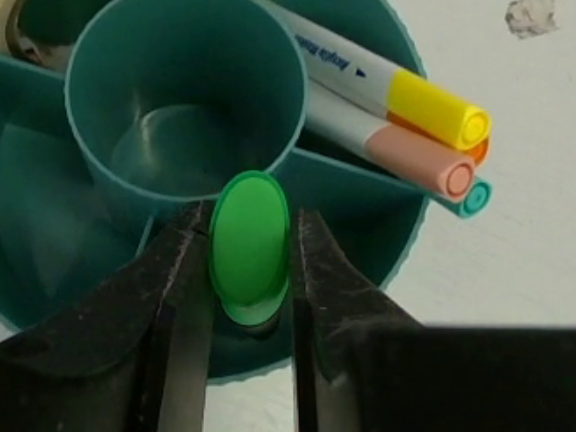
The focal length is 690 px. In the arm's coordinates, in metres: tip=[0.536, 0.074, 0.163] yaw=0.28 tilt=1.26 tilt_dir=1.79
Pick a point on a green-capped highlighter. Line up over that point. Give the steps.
Green-capped highlighter: pixel (250, 227)
Spot straight below the gripper: (253, 222)
Offset right in the image ≈ -0.003 m
Offset up in the image ≈ -0.006 m
Image right, in the arm's axes = (cos(yaw), sin(yaw)) = (cos(0.28), sin(0.28)) = (0.961, 0.276)
Image up, in the arm's axes = (-sin(yaw), cos(yaw)) = (-0.276, 0.961)
Move = offset right × image right + offset up × image up = -0.003 × (0.961, 0.276) + (-0.006) × (-0.276, 0.961) = (-0.001, -0.007) m
Goal = tip + move = (0.536, 0.074) + (-0.001, -0.007) = (0.535, 0.067) m
Distance to move = √((-0.001)² + (-0.007)²) = 0.007 m
Already lined up (within 0.02 m)? 0.007 < 0.02, so yes
